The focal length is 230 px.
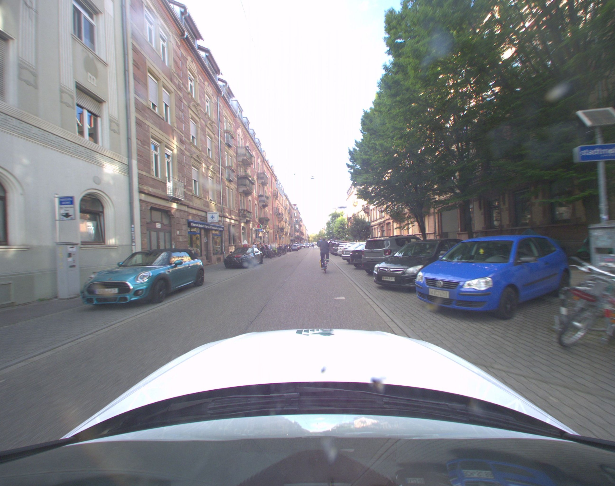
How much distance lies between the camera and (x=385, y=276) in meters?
7.03

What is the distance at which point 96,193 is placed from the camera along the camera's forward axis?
29.3ft

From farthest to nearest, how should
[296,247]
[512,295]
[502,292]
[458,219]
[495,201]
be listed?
1. [296,247]
2. [458,219]
3. [495,201]
4. [512,295]
5. [502,292]

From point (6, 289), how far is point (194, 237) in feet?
35.9

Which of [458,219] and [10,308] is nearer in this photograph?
[10,308]

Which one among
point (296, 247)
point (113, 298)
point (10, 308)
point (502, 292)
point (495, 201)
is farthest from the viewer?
point (296, 247)

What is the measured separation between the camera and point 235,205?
24.2m

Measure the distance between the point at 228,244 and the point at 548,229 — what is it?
72.2ft

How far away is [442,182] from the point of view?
1216 cm

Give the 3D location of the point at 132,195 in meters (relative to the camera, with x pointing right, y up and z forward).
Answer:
(-8.13, 2.09, 10.46)

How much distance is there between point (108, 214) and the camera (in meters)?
9.48

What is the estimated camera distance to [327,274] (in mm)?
11301

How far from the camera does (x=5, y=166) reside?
243 inches

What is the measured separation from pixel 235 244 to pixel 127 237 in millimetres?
13575

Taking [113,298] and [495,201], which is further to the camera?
[495,201]

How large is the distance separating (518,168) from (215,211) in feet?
62.4

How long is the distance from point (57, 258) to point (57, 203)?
172 centimetres

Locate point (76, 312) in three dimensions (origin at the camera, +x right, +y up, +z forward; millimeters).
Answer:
(-5602, -1653, 5469)

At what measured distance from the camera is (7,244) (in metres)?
6.37

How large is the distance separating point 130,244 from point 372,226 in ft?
138

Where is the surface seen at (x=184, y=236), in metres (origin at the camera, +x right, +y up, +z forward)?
(-7.94, 0.32, 14.39)

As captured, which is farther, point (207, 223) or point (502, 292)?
point (207, 223)

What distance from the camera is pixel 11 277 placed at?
6199mm
